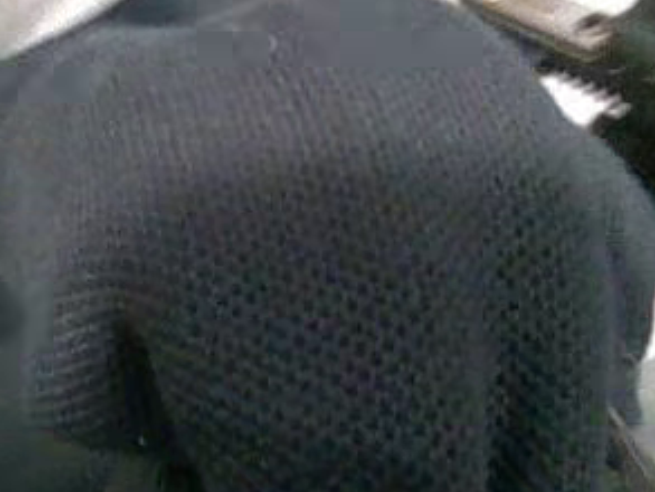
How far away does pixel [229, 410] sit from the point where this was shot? 5.6 centimeters
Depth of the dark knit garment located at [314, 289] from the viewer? 5.7 centimeters
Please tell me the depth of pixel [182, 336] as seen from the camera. 5.7 centimeters
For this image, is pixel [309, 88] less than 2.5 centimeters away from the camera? no
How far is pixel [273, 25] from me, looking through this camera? 6.5 centimeters
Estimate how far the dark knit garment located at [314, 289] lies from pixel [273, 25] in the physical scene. 2.0 centimeters
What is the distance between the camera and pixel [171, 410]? 5.9 centimeters
